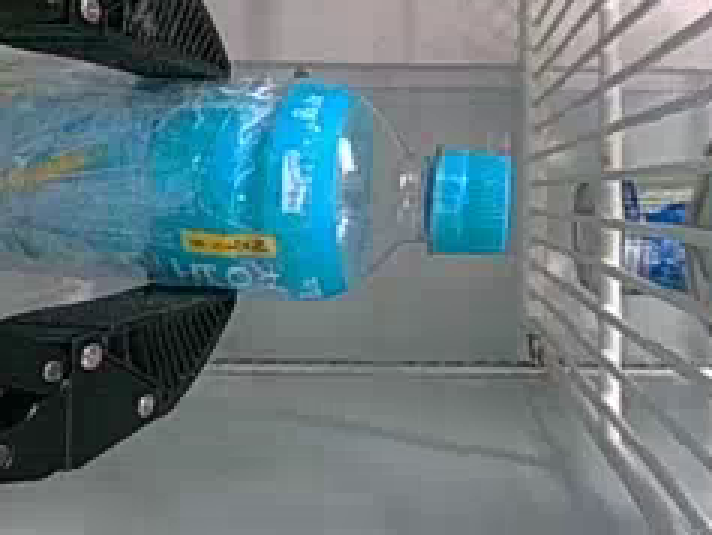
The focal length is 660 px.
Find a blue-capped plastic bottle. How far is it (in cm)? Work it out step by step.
Location: (244, 187)
Edge pixels: (196, 284), (209, 86)
Span in the image = sqrt((209 - 196)**2 + (284 - 86)**2) = 198 px
Real span ~ 5.6 cm
Distance = focal length * real span / span in the image = 660 * 5.6 / 198 = 18.7 cm
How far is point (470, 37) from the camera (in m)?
0.422
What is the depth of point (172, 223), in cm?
17.5
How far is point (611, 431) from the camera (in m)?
0.249
